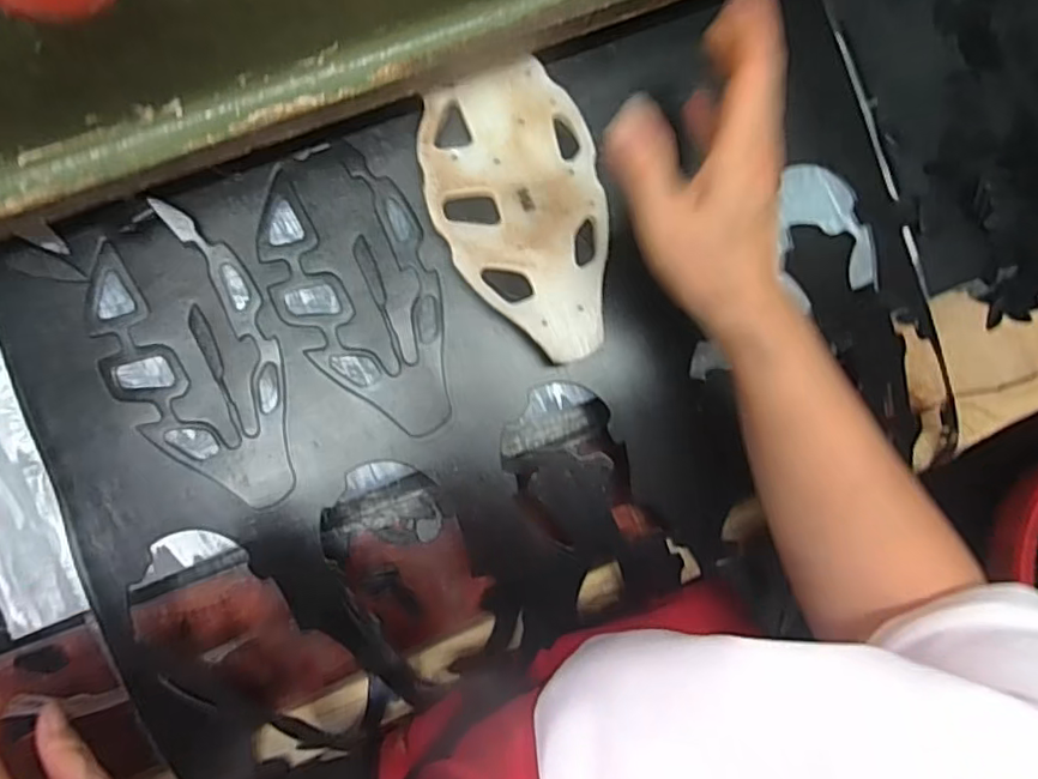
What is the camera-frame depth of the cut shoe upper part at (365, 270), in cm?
40.8
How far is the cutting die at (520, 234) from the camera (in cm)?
40.8
